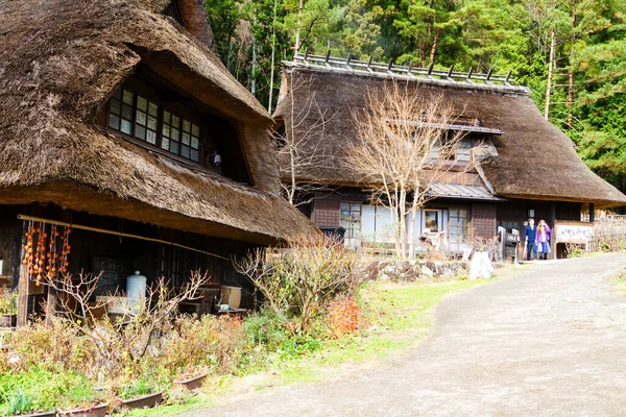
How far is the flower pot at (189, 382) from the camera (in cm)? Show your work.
Edge pixels: (174, 383), (207, 375)
True size ≈ 39.5 cm
Size in the image = √((207 - 174)² + (383 - 375)²) = 34 px
Focal length ≈ 630 px
Distance from the camera = focal length × true size / size in the image = 630 × 39.5 / 34 = 731.9 cm
